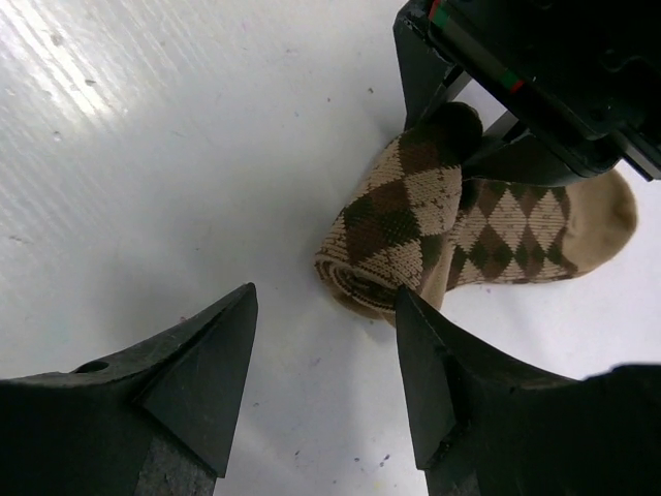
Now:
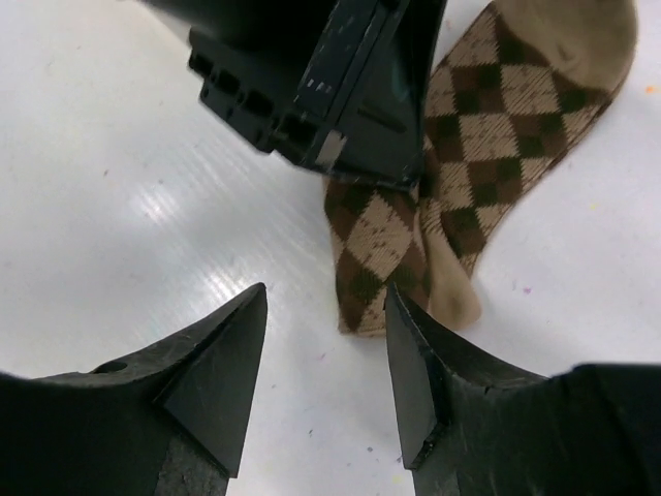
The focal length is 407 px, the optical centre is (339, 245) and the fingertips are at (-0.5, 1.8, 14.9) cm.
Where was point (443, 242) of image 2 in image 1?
[450, 258]
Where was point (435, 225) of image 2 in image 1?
[453, 239]
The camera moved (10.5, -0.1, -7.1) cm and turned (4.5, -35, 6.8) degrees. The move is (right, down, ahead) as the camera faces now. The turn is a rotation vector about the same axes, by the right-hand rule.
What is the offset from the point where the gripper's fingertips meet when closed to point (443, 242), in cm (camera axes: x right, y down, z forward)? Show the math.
In image 1: (450, 258)
Lens distortion: small
Corrected for the turn = (450, 258) rotated by (-4.5, 35, -6.8) degrees = (834, 266)
Disparity in x = 834 − 443 = 391 px
Pixels from centre = 834 − 339 = 495 px
Depth = (focal length × move right − pixels from centre × move ahead) / disparity = (407 × 10.5 − 495 × (-7.1)) / 391 = (4273.5 − (-3514.5)) / 391 = 7788 / 391 = 19.9 cm
Right of the camera = (x − centre x) × depth / focal length = (443 − 339) × 19.9 / 407 = 5.1 cm
Down from the camera = (y − centre y) × depth / focal length = (242 − 245) × 19.9 / 407 = -0.1 cm
Offset = (right, down, depth) − fingertips = (5.1, -0.1, 19.9) − (-0.5, 1.8, 14.9) = (5.6, -1.9, 5.0) cm
Between the fingers? no
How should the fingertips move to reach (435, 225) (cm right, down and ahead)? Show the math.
In image 1: (453, 239)
Lens distortion: small
Corrected for the turn = (453, 239) rotated by (-4.5, 35, -6.8) degrees = (834, 236)
Disparity in x = 834 − 435 = 399 px
Pixels from centre = 834 − 339 = 495 px
Depth = (focal length × move right − pixels from centre × move ahead) / disparity = (407 × 10.5 − 495 × (-7.1)) / 399 = (4273.5 − (-3514.5)) / 399 = 7788 / 399 = 19.5 cm
Right of the camera = (x − centre x) × depth / focal length = (435 − 339) × 19.5 / 407 = 4.6 cm
Down from the camera = (y − centre y) × depth / focal length = (225 − 245) × 19.5 / 407 = -1.0 cm
Offset = (right, down, depth) − fingertips = (4.6, -1.0, 19.5) − (-0.5, 1.8, 14.9) = (5.1, -2.8, 4.6) cm
Between the fingers? no
